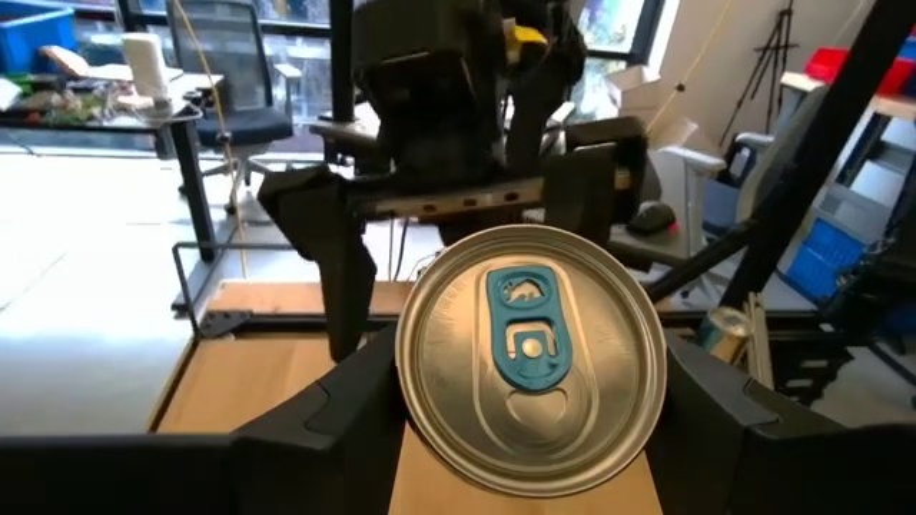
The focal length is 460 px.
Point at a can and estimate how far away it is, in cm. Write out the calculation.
Pixel: (530, 358)
Edges: (397, 361), (664, 361)
Apparent size = 664 − 397 = 267 px
Real size ≈ 4.7 cm
Depth = focal length × real size ÷ apparent size = 460 × 4.7 ÷ 267 = 8.1 cm
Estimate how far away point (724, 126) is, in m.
3.309
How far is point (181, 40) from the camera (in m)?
2.438
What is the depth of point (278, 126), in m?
2.674
